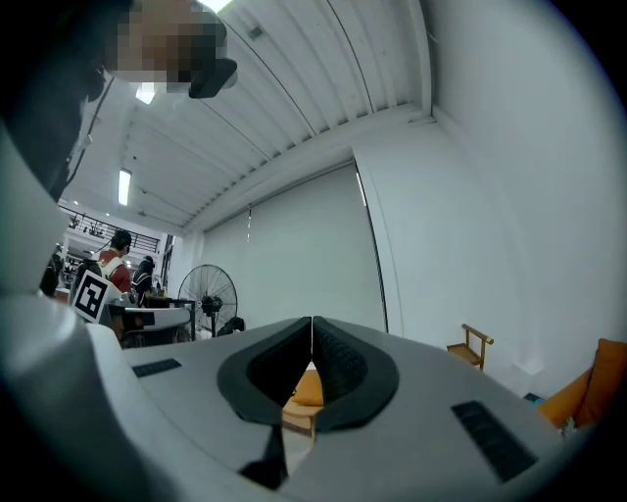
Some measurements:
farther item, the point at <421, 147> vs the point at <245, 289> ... point at <245, 289>
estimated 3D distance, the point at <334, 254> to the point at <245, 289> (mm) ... 1294
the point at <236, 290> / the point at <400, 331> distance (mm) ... 1990
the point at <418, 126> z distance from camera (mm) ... 1093
